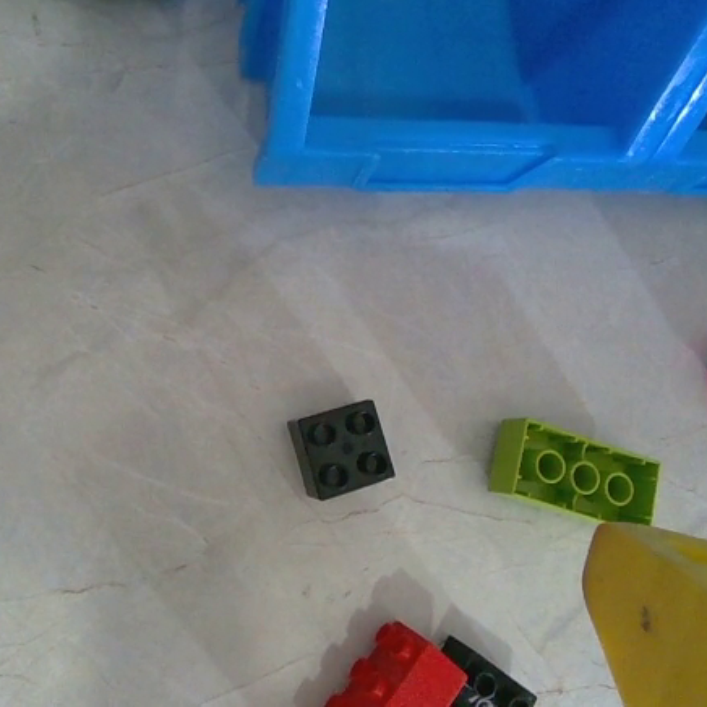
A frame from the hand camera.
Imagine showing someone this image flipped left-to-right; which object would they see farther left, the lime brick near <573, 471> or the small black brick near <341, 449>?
The lime brick

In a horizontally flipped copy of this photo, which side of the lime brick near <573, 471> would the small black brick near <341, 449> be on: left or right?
Right

